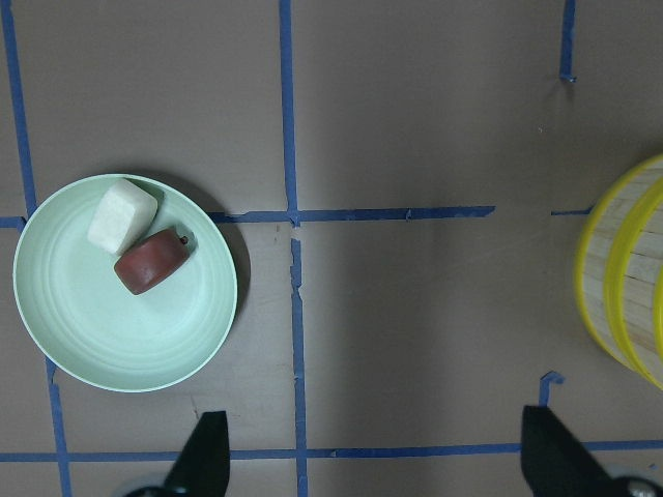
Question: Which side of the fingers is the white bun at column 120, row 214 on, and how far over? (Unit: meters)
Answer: My estimate is 0.190 m to the left.

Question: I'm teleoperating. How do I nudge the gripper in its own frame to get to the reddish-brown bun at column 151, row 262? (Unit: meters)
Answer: The reddish-brown bun at column 151, row 262 is 0.168 m to the left, 0.019 m up and 0.247 m forward.

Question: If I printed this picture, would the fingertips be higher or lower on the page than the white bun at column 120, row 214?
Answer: In the picture, the fingertips appear lower than the white bun at column 120, row 214.

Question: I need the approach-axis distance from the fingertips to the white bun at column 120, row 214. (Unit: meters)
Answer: The white bun at column 120, row 214: 0.241 m.

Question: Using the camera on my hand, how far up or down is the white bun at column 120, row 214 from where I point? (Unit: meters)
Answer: That's 0.060 m up, gripper frame.

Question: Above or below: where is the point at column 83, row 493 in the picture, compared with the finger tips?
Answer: The point at column 83, row 493 appears below the finger tips in the picture.

